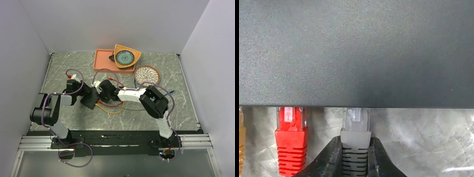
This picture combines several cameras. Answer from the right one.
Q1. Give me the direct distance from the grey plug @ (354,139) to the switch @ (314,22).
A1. I'd say 5 cm.

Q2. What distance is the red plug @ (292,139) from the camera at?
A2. About 14 cm from the camera.

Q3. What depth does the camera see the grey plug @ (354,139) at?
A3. Looks like 14 cm.

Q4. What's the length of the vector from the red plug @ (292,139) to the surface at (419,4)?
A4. They're about 8 cm apart.

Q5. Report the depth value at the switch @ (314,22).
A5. About 12 cm from the camera.

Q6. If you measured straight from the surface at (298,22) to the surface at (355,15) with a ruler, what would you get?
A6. ~2 cm

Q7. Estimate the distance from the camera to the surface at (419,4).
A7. Estimated at 12 cm.

